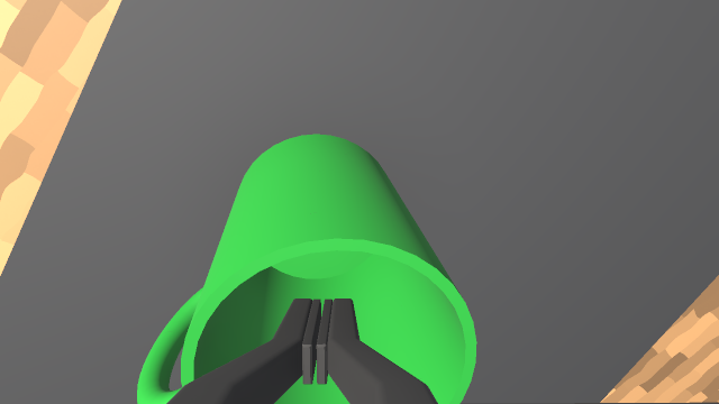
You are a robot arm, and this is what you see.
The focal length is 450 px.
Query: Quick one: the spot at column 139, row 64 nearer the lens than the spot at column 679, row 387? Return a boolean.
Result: True
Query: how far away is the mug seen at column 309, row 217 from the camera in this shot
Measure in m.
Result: 0.114
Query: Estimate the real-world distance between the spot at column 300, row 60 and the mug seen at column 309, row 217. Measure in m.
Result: 0.100
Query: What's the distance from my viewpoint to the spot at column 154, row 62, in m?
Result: 0.183
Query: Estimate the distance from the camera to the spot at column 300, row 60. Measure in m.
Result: 0.190
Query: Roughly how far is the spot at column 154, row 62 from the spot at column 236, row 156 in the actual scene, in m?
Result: 0.050
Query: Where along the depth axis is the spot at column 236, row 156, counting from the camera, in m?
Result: 0.201
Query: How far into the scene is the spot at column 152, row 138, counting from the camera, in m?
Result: 0.194
